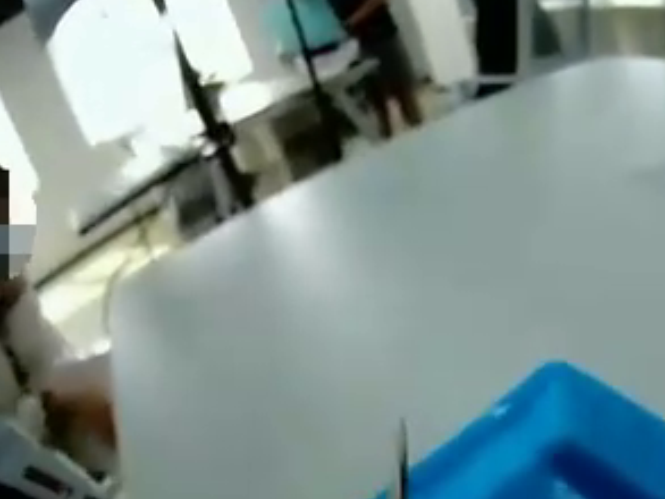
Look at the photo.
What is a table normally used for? A table is normally used for putting things on and working or eating at.
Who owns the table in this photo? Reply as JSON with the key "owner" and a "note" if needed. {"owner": null, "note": "The photo can't show who owns the table."}
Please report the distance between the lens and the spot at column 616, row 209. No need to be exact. ~0.4 m
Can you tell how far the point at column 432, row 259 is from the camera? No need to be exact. ~0.4 m
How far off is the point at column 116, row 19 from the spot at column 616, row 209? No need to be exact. ~4.1 m
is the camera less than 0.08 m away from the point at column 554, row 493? no
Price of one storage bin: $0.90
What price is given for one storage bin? The price given for one storage bin is $0.90.
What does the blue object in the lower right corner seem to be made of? It seems to be made of plastic.
